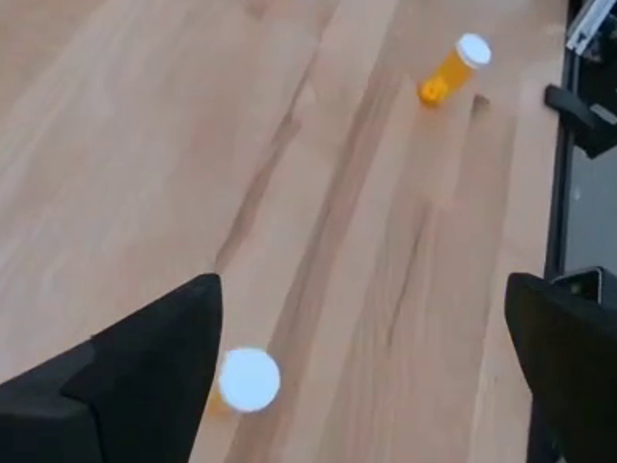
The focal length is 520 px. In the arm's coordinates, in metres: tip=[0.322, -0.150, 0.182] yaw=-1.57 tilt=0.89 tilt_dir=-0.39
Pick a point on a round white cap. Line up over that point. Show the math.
Round white cap: at (248, 376)
Where the gripper would land: (186, 393)
Gap right in the image ~ 0.014 m
Gap up in the image ~ 0.001 m
Image right, in the arm's axes = (cos(yaw), sin(yaw)) = (cos(-1.57), sin(-1.57)) = (0.001, -1.000)
Image up, in the arm's axes = (-sin(yaw), cos(yaw)) = (1.000, 0.001)
Move = gap right * image right + gap up * image up = 0.014 * (0.001, -1.000) + 0.001 * (1.000, 0.001) = (0.001, -0.014) m
New position = tip + move = (0.322, -0.150) + (0.001, -0.014) = (0.323, -0.164) m
Length of the move = sqrt(0.001**2 + (-0.014)**2) = 0.014 m
Lined up to begin with (within 0.02 m)? 0.014 < 0.02, so yes
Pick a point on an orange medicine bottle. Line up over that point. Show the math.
Orange medicine bottle: at (470, 54)
Where the gripper would land: (186, 393)
Gap right in the image ~ 0.163 m
Gap up in the image ~ 0.231 m
Image right, in the arm's axes = (cos(yaw), sin(yaw)) = (cos(-1.57), sin(-1.57)) = (0.001, -1.000)
Image up, in the arm's axes = (-sin(yaw), cos(yaw)) = (1.000, 0.001)
Move = gap right * image right + gap up * image up = 0.163 * (0.001, -1.000) + 0.231 * (1.000, 0.001) = (0.231, -0.163) m
New position = tip + move = (0.322, -0.150) + (0.231, -0.163) = (0.553, -0.313) m
Length of the move = sqrt(0.231**2 + (-0.163)**2) = 0.283 m
Lined up to begin with (within 0.02 m)? 0.283 >= 0.02, so no
